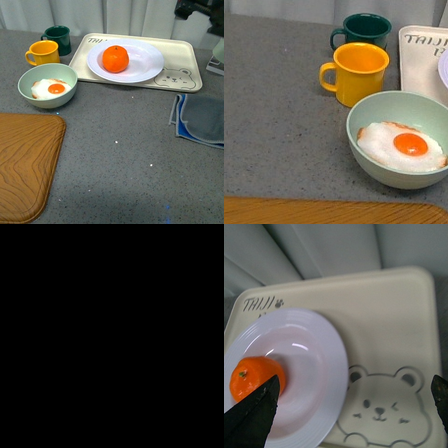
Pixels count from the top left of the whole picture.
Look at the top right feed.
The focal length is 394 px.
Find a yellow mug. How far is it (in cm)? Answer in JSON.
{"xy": [356, 71], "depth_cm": 51.0}
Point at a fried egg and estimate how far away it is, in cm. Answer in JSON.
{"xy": [405, 144], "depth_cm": 45.5}
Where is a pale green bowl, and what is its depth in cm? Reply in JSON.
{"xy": [420, 178], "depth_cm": 39.1}
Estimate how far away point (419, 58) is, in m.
0.66
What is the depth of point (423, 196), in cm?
42.5
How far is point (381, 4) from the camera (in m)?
0.72
